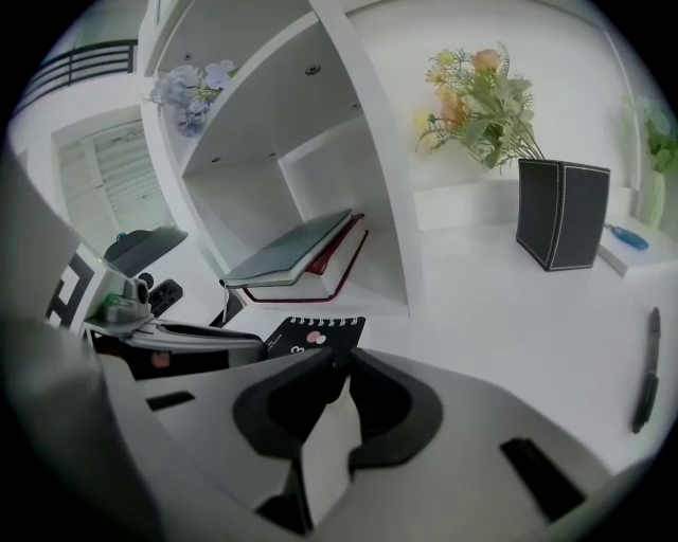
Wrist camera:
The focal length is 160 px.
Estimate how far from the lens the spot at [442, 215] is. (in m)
Roughly 0.270 meters from the viewpoint.
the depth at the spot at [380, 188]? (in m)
Its depth is about 0.300 meters.
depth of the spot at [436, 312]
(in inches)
Somewhere near 5.3 inches.
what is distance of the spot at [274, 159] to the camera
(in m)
Somewhere near 0.305 meters.
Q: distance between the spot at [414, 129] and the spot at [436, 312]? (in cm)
Roughly 28.8 centimeters.
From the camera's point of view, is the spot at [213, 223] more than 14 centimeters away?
Yep.
